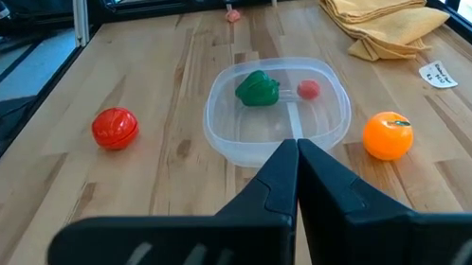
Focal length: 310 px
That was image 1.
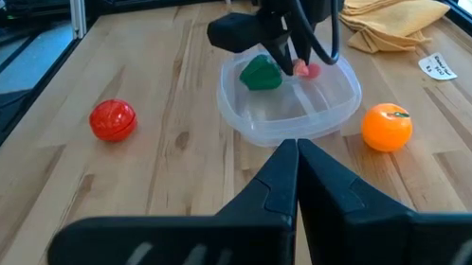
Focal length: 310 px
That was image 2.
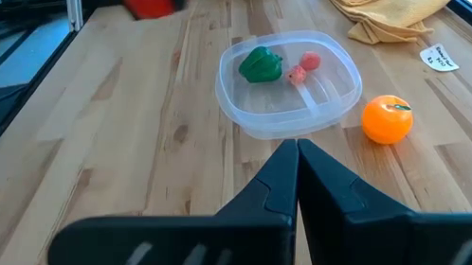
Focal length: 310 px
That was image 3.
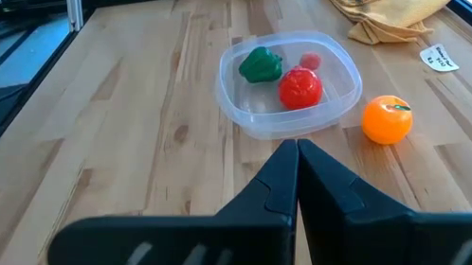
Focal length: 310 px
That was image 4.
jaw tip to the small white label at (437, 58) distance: 17.1 inches.
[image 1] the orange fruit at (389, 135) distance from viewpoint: 12.8 inches.
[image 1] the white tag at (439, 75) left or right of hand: Right.
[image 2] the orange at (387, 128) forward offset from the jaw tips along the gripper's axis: 7.8 inches.
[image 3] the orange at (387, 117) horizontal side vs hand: Right.
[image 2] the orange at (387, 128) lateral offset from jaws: 4.6 inches to the right.
